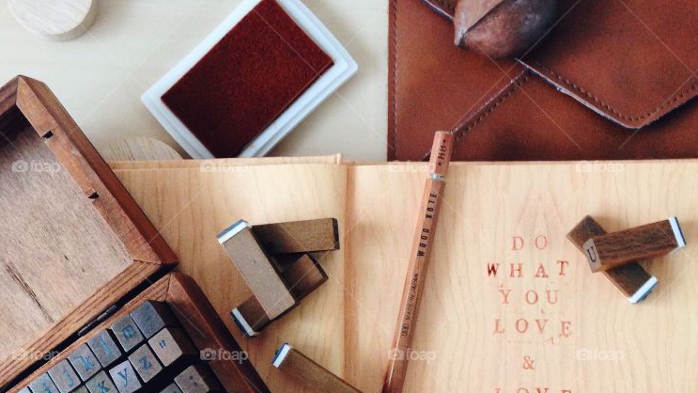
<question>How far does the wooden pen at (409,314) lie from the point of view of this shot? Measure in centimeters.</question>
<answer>42.4</answer>
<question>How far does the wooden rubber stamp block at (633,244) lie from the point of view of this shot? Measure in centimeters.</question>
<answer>41.8</answer>
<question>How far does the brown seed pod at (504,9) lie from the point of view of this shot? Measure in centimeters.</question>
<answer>43.2</answer>
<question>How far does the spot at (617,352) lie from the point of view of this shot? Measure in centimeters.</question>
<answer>42.8</answer>
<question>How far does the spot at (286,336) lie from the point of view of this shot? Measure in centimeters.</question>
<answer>42.7</answer>
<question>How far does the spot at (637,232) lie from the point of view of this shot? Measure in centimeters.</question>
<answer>41.9</answer>
